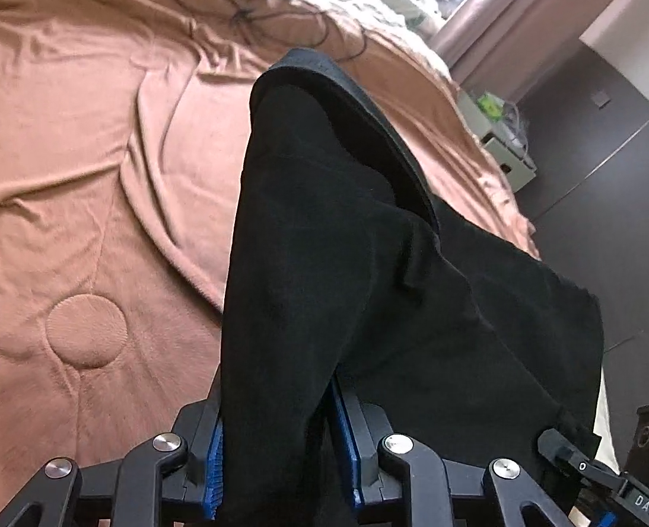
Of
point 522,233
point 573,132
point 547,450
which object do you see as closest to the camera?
point 547,450

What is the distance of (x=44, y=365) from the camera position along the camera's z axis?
163 millimetres

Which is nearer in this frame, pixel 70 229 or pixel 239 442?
pixel 239 442

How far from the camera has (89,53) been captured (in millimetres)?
336

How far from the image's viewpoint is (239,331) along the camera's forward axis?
94 mm

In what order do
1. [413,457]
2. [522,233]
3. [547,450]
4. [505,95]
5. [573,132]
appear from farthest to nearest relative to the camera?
[505,95] > [573,132] > [522,233] > [547,450] > [413,457]

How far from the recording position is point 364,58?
2.121 feet

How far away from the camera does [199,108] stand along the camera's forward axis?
372mm

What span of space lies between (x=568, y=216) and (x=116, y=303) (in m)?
1.702

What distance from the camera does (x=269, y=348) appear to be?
9.0 cm

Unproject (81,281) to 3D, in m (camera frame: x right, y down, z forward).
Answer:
(-0.161, 0.011, 0.205)

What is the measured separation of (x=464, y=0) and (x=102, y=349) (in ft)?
5.784

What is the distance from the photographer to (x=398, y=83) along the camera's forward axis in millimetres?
688

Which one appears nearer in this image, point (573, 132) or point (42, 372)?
point (42, 372)

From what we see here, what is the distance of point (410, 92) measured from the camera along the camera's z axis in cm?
70.6

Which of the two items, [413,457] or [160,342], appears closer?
[413,457]

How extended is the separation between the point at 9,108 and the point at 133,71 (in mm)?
167

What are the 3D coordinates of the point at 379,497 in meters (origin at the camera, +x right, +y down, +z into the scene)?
(0.013, 0.047, 0.063)

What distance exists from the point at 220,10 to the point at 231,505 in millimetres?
673

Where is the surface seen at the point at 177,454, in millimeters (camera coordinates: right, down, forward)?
(-31, 42, 67)

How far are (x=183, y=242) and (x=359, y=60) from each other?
22.33 inches

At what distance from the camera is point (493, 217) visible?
2.155 feet
